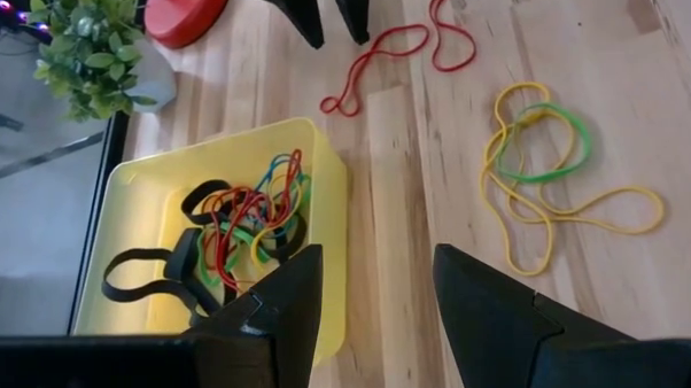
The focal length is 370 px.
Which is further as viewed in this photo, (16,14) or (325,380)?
(16,14)

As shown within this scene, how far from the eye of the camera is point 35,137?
2.84 m

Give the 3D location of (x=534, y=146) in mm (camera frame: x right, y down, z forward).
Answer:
(136, -34, 264)

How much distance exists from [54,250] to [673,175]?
2.84 metres

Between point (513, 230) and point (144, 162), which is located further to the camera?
point (144, 162)

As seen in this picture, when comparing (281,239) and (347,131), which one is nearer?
(281,239)

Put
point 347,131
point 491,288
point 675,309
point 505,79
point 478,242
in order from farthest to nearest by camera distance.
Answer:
point 347,131, point 505,79, point 478,242, point 675,309, point 491,288

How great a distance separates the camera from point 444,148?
0.30m

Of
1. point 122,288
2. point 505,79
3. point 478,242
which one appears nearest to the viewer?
point 478,242

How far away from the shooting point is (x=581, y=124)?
253 mm

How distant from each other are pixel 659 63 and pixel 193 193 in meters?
0.40

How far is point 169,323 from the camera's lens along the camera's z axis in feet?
1.23

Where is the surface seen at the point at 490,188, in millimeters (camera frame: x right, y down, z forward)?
(106, -4, 269)

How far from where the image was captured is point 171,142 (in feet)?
1.53

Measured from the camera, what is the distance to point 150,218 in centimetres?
42.3

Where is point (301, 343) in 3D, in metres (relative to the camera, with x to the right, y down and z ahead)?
(-0.009, 0.031, 0.076)

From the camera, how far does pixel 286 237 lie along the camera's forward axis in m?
0.32

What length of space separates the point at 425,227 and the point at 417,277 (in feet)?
0.12

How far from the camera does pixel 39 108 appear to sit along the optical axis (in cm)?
294.8

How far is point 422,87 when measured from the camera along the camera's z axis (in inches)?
12.72

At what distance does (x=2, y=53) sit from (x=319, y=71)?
4.76 meters

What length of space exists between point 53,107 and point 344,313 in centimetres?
345.8

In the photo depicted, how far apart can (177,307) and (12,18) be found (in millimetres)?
4390
